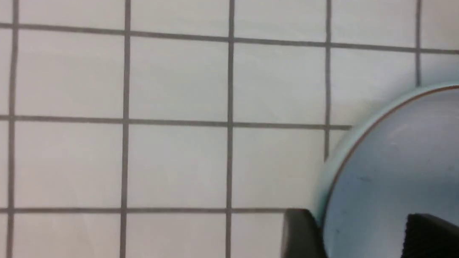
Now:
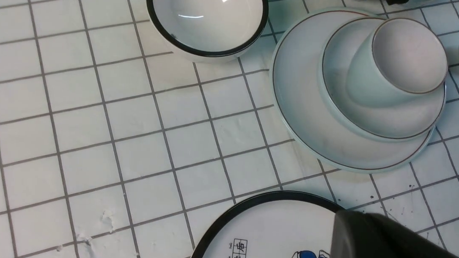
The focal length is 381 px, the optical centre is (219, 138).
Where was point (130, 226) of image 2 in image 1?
out of view
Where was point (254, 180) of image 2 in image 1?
out of view
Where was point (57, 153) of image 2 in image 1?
[228, 122]
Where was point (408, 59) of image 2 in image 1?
out of view
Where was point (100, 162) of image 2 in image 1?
[297, 160]
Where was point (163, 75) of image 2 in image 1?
[452, 16]
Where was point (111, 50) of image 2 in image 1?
out of view
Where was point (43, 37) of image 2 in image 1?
out of view
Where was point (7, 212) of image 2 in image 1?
[121, 209]
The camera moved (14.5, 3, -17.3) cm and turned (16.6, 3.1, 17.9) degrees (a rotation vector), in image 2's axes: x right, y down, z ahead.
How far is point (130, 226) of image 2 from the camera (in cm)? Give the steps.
Same point in image 1: out of view, so can't triangulate
Estimated depth ≈ 33.6 cm
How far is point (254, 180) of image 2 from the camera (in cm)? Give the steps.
Same point in image 1: out of view, so can't triangulate
Estimated depth ≈ 36.6 cm
